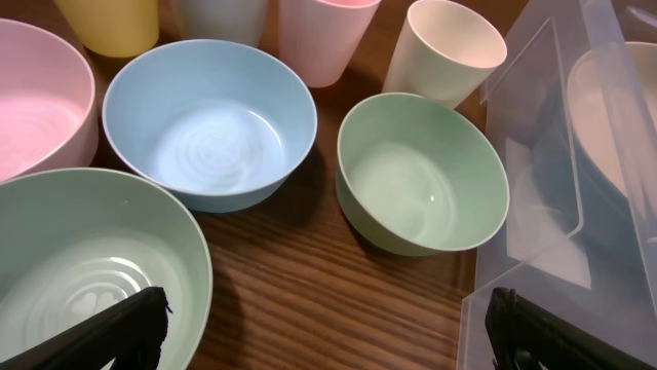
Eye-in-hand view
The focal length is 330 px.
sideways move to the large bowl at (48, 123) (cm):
18.1 left
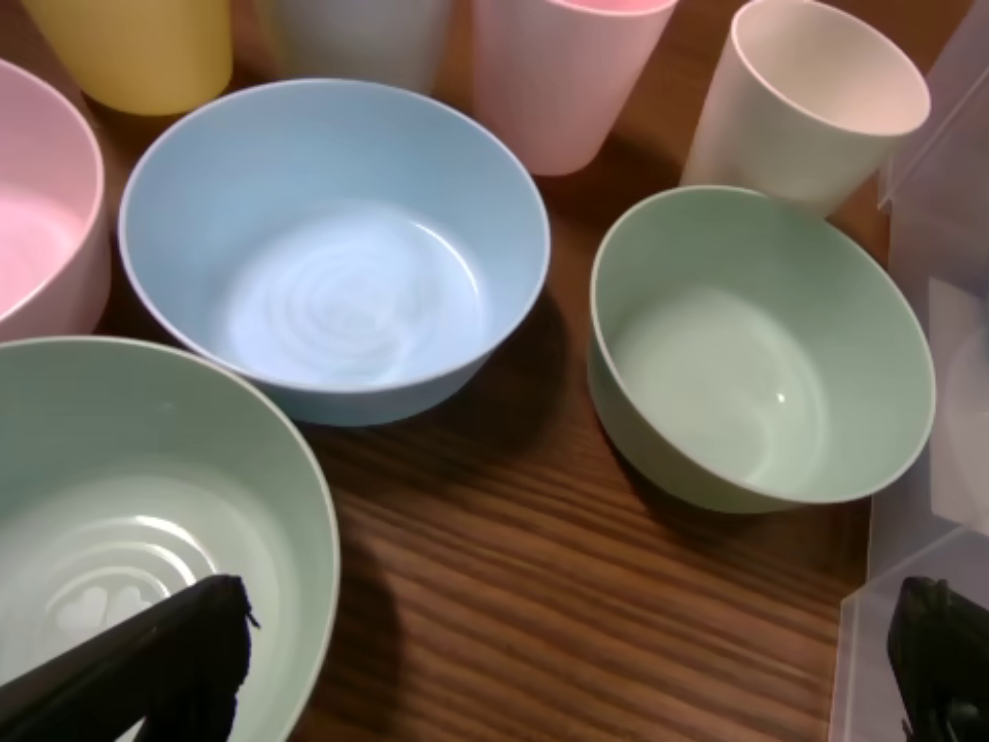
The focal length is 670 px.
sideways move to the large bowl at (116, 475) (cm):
12.5 left
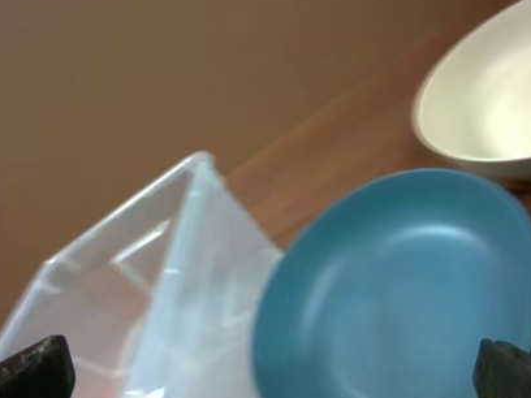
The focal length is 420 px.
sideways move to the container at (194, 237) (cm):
6.9 left
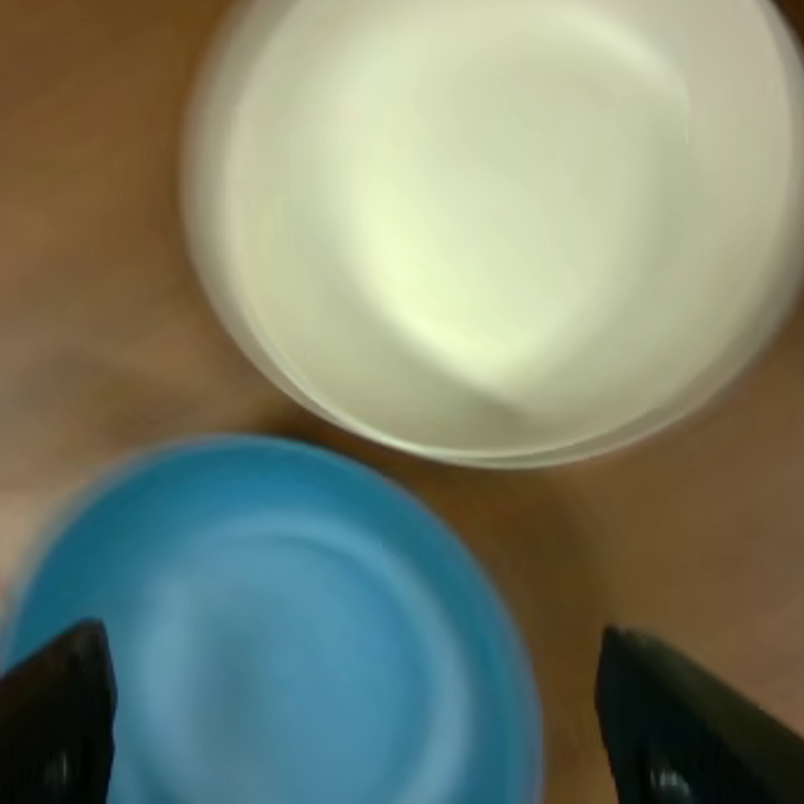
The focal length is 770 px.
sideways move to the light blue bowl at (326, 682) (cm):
2.0 left
